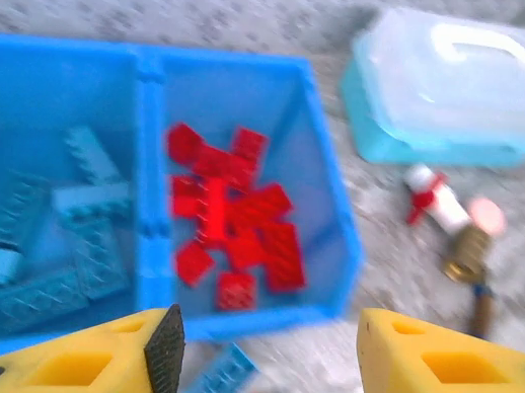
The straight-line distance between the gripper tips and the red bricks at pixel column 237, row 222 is 11.4 inches.
